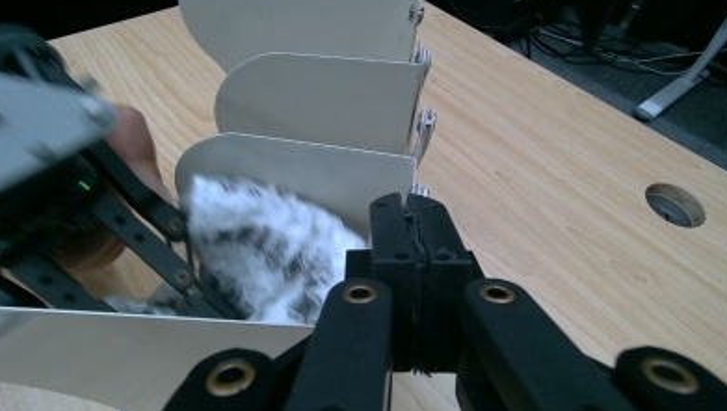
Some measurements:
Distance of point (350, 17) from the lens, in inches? 9.0 in
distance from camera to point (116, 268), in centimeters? 27.9 cm
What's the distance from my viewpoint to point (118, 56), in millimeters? 424 mm
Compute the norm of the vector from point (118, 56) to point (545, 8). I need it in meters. 1.849 m
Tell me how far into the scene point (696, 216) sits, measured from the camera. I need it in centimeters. 34.0 cm
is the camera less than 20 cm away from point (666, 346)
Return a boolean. false
